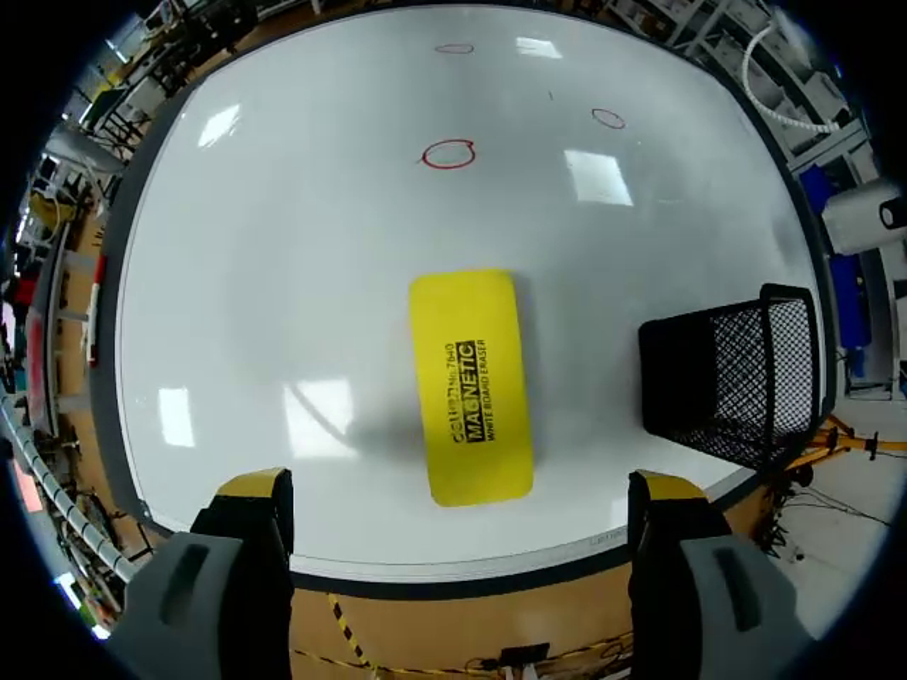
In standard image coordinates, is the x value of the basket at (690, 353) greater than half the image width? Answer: yes
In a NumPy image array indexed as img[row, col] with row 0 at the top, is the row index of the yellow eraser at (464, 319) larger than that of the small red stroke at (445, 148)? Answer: yes
